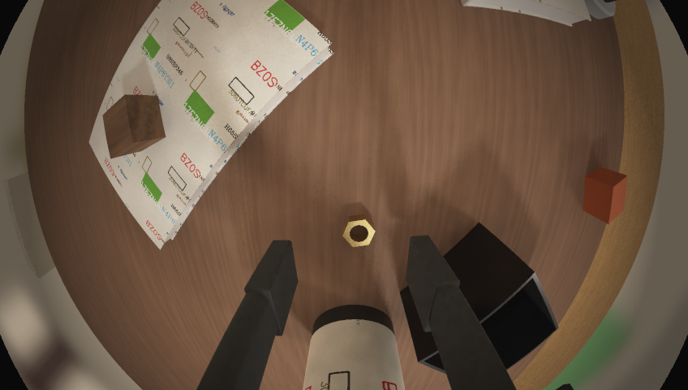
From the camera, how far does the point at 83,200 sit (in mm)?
137

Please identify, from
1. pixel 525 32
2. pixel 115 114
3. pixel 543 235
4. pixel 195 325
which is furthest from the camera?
pixel 195 325

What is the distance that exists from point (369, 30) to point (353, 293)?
16.5 centimetres

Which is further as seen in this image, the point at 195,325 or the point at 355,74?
the point at 195,325

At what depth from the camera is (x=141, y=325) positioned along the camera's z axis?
190mm

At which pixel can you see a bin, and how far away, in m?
(486, 293), 0.093 m

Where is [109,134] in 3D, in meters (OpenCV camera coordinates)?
(-0.128, -0.033, 0.076)

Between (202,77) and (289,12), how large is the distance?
0.056m

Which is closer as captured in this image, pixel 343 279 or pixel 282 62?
pixel 282 62

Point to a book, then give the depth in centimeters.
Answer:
[202,97], 9.8 centimeters

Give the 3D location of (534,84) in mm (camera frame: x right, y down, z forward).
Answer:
(127, -74, 104)

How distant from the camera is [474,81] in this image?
0.108m

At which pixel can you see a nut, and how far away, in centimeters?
(359, 238), 13.3 centimeters

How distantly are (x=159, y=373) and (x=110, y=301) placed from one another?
0.195m

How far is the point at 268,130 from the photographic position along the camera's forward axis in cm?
12.0

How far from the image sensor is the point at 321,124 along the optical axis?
0.389ft

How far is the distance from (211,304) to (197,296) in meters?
0.014

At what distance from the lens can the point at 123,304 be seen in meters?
0.180

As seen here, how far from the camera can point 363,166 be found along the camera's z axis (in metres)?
0.125

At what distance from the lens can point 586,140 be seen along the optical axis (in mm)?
112

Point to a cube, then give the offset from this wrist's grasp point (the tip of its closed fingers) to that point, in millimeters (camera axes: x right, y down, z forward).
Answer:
(133, 124), offset (-110, -68, -32)
